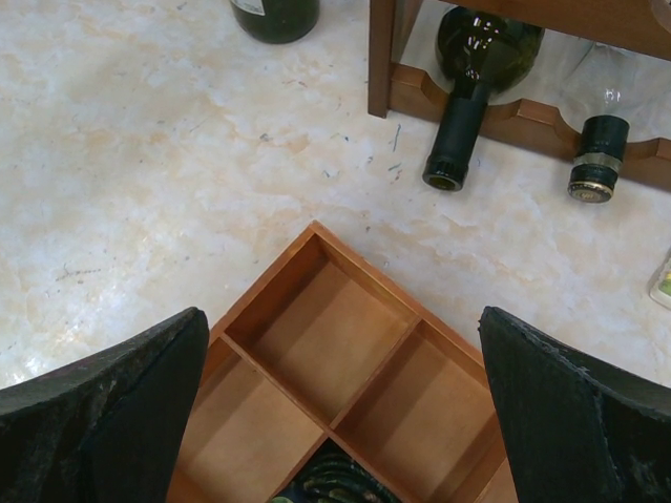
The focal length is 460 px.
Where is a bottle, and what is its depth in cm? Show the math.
Location: (276, 21)
Edge pixels: (237, 22), (316, 22)
Span in pixels = 316 - 237 = 79 px
True span: about 6.4 cm
Depth = focal length * true span / span in pixels = 460 * 6.4 / 79 = 37.3 cm
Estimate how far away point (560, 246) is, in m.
0.328
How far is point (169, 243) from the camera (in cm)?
33.1
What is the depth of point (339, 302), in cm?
31.4
